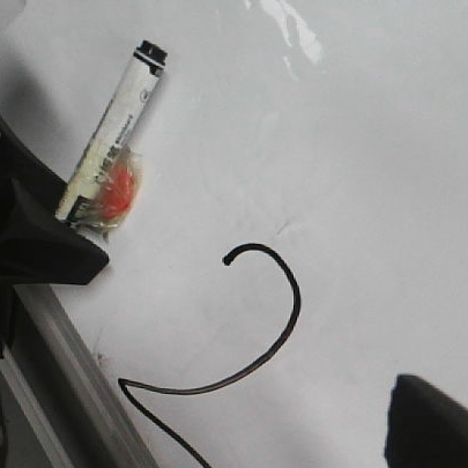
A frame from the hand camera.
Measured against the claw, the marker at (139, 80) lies left.
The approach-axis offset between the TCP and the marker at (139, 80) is 19 cm.
